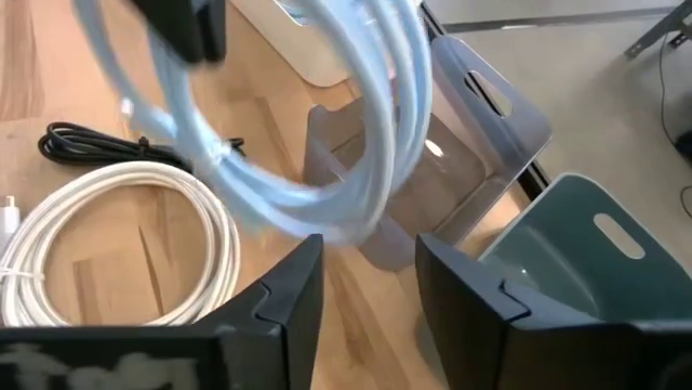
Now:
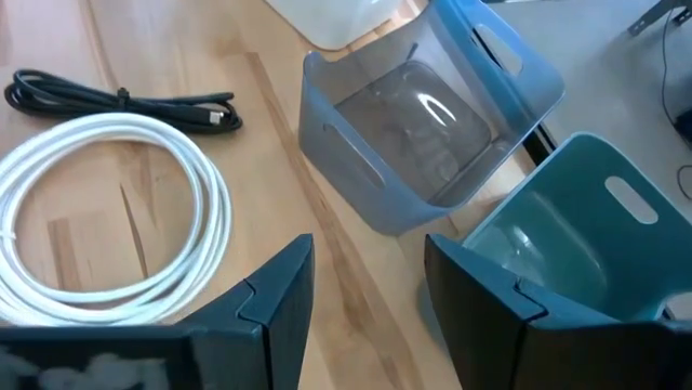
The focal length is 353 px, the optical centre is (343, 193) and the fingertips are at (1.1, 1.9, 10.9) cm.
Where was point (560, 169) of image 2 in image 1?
[552, 206]
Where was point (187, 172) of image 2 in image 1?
[199, 213]
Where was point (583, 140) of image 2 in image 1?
[570, 180]
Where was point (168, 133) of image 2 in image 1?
[182, 178]
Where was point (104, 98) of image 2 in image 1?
[126, 146]
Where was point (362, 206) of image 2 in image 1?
[363, 244]
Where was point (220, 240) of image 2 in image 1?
[230, 278]
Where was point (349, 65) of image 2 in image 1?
[350, 109]
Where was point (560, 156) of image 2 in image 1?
[551, 194]
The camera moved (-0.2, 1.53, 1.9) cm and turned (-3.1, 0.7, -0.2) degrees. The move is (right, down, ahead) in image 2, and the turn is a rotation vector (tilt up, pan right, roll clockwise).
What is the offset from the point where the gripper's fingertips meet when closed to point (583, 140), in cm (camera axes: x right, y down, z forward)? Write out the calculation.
Match in image 1: (570, 180)
Lens distortion: small
Corrected for the turn = (570, 180) rotated by (3.1, -0.7, 0.2) degrees = (565, 162)
Disparity in y = 162 - 140 = 22 px
Pixels from centre = 162 - 193 = -31 px
Depth = (focal length · move down - pixels from centre · move ahead) / disparity = (353 · 1.53 - (-31) · 1.9) / 22 = (540.09 - (-58.9)) / 22 = 598.99 / 22 = 27.2 cm
Right of the camera ≈ 18.7 cm
Down from the camera ≈ -4.2 cm
From the fingertips = (right, down, depth) - fingertips = (18.7, -4.2, 27.2) - (1.1, 1.9, 10.9) = (17.6, -6.1, 16.3) cm
Between the fingers? no
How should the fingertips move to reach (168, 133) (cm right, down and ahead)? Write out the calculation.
Match in image 1: (182, 178)
Lens distortion: small
Corrected for the turn = (182, 178) rotated by (3.1, -0.7, 0.2) degrees = (176, 158)
Disparity in y = 158 - 133 = 25 px
Pixels from centre = 158 - 193 = -35 px
Depth = (focal length · move down - pixels from centre · move ahead) / disparity = (353 · 1.53 - (-35) · 1.9) / 25 = (540.09 - (-66.5)) / 25 = 606.59 / 25 = 24.3 cm
Right of the camera ≈ -12.3 cm
Down from the camera ≈ -4.1 cm
From the fingertips = (right, down, depth) - fingertips = (-12.3, -4.1, 24.3) - (1.1, 1.9, 10.9) = (-13.4, -6.0, 13.4) cm
Between the fingers? no
